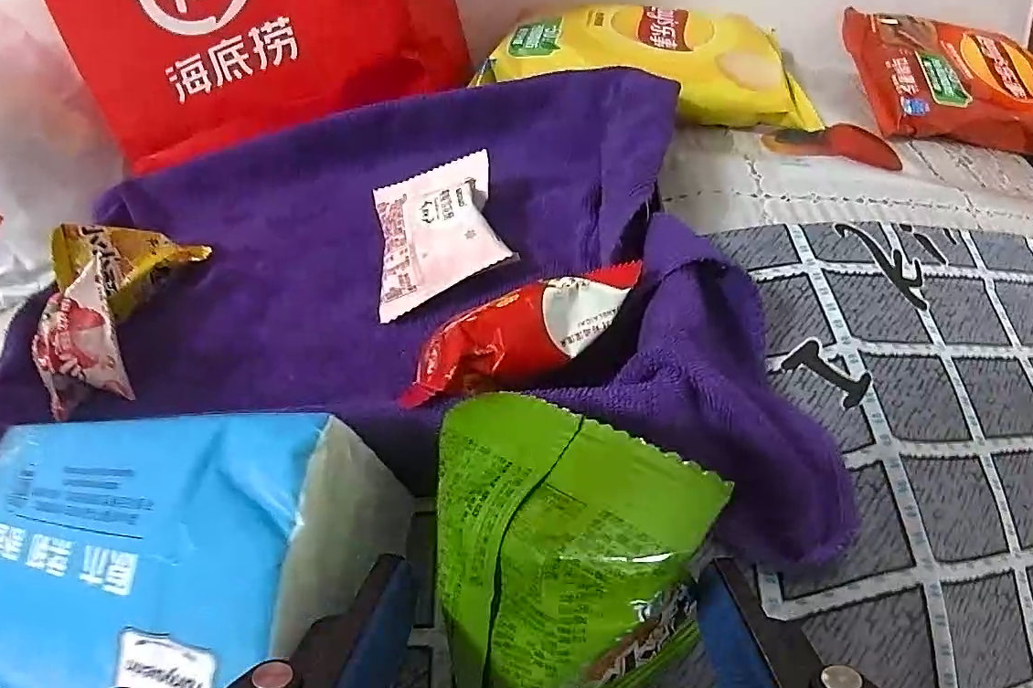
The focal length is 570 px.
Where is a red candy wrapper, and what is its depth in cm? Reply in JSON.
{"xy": [537, 327], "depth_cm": 14.4}
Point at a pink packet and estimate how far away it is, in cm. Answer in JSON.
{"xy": [441, 240], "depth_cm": 19.8}
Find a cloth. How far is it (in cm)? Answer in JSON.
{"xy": [272, 323], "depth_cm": 20.9}
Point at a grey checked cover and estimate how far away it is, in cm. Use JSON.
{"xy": [1029, 409], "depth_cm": 14.7}
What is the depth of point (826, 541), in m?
0.133
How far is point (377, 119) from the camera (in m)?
0.256
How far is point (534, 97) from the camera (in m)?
0.246
